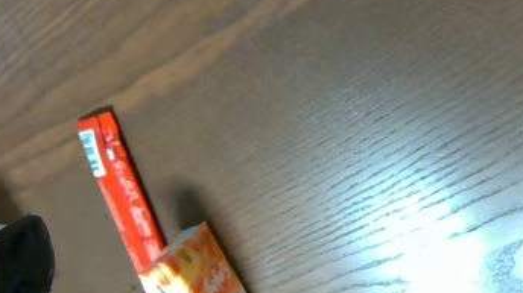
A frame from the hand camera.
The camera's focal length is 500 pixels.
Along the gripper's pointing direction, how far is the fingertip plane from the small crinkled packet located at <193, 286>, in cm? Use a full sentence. The axial distance from the jaws to the small crinkled packet located at <193, 286> is 14.5 centimeters.
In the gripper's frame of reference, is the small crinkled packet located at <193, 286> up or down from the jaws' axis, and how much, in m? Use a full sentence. The gripper's vertical error to the small crinkled packet located at <193, 286>, expressed in its own frame, is 0.166 meters down.
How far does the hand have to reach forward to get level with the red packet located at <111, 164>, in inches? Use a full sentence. Counting only the direction the gripper points, the red packet located at <111, 164> is ahead of the jaw tips by 8.3 inches.
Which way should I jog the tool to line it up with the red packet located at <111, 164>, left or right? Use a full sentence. To grasp the red packet located at <111, 164>, the jaws have to slide left.
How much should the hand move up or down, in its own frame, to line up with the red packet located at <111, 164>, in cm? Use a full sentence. The TCP, moving up or down in the gripper frame to center on the red packet located at <111, 164>, needs to go 12.3 centimeters down.
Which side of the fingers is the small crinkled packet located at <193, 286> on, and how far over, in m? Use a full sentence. The off-center distance of the small crinkled packet located at <193, 286> from the gripper centerline is 0.060 meters to the left.
